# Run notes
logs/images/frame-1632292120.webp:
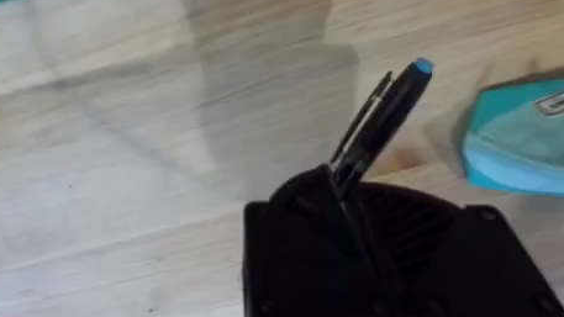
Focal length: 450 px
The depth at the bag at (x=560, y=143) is 31cm.
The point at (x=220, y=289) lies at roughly 38cm from the camera.
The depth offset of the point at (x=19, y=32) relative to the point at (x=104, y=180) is -4cm.
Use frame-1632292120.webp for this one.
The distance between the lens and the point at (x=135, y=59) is 30cm.
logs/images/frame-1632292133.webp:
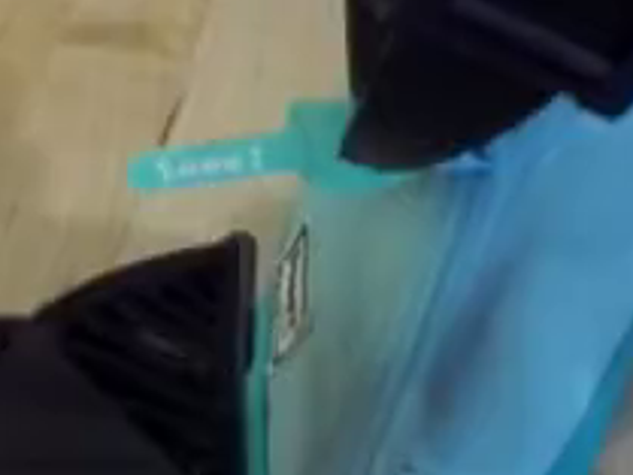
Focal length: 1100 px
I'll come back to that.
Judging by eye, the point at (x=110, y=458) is 12cm from the camera.
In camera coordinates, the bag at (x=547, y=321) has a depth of 24cm.
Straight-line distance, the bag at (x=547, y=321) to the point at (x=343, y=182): 6cm.
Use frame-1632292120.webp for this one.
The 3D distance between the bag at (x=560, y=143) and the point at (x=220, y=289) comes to 27cm.
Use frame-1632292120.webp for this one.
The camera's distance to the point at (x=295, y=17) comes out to 31cm.
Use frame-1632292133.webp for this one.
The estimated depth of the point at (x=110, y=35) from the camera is 39cm.
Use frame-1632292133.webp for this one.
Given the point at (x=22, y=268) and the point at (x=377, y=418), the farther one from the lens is the point at (x=22, y=268).
